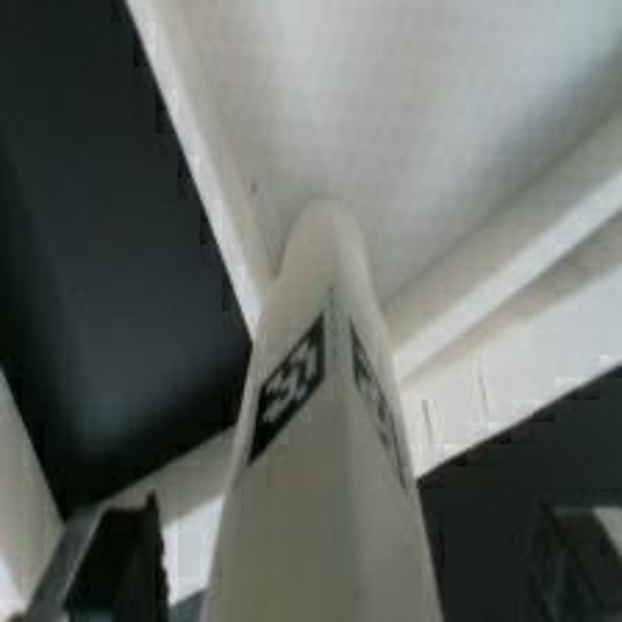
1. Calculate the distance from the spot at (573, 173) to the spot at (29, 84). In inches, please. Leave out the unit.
7.9
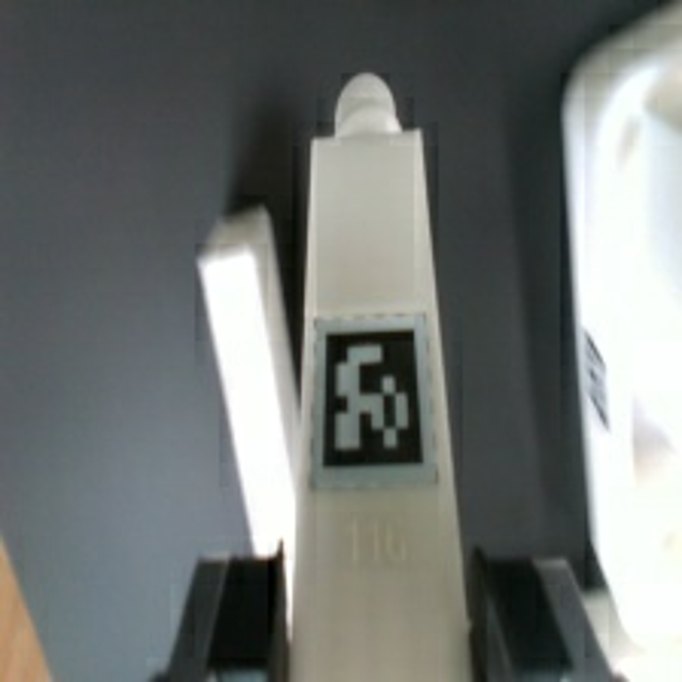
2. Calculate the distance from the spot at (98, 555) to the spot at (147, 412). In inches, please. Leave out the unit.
2.4
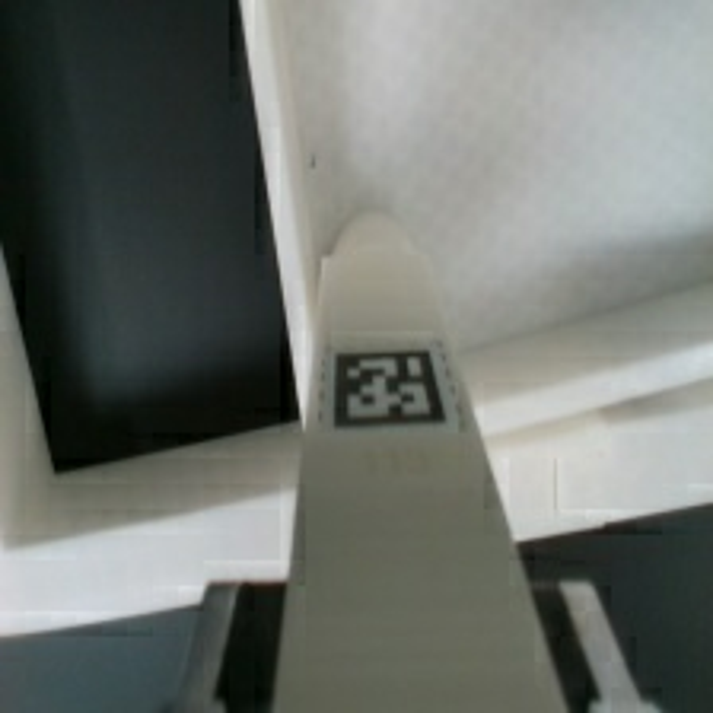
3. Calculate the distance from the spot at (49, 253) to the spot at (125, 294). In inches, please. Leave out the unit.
1.1
